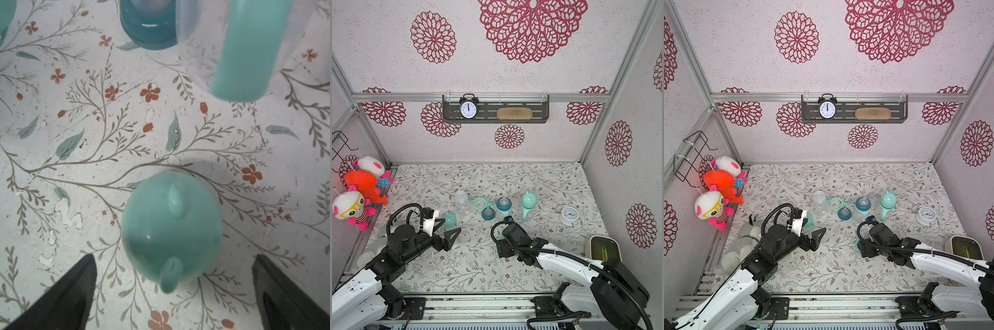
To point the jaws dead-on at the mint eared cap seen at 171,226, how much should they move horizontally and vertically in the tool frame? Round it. left 0.00 metres, up 0.02 metres
